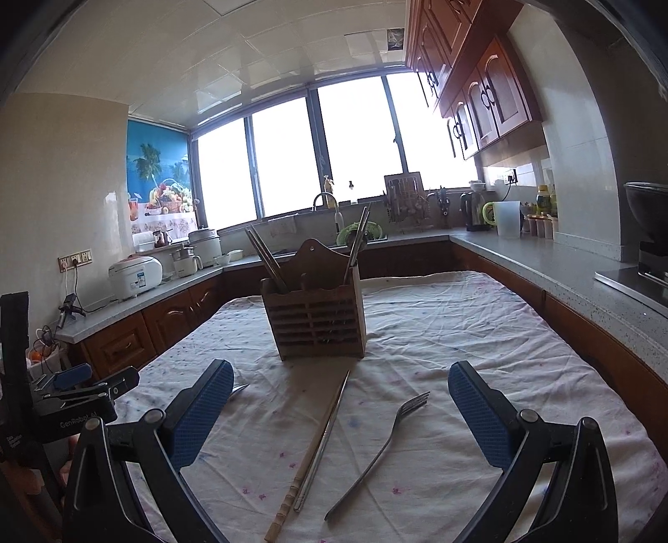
- depth at the spot at 291,244: 204.1cm
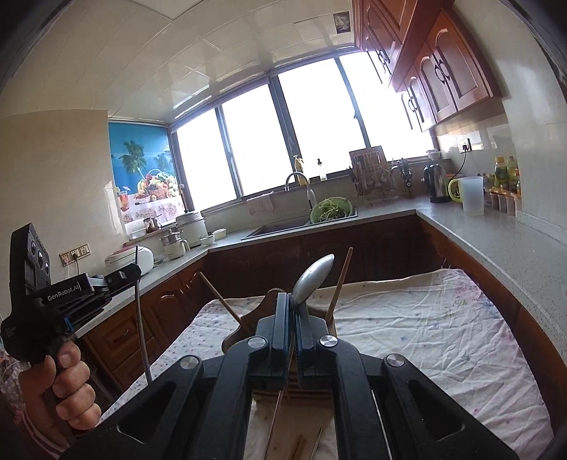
- depth at the spot at 160,277: 111.7cm
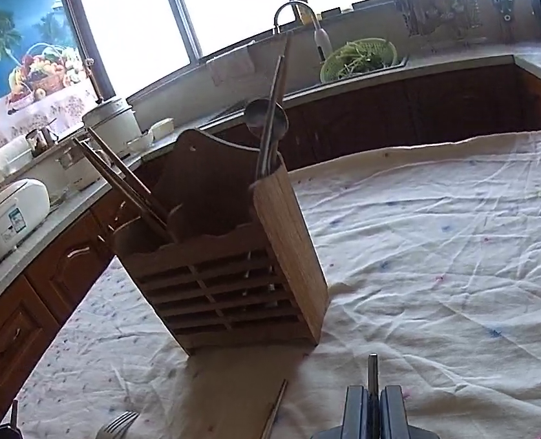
- depth at the spot at 500,408: 18.7cm
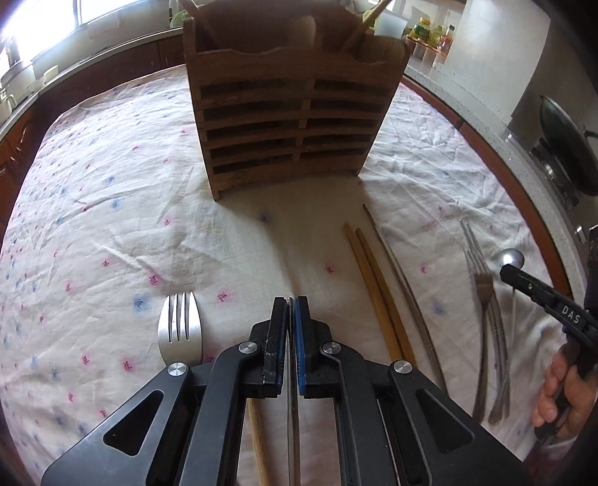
- depth at the spot at 166,374: 6.2cm
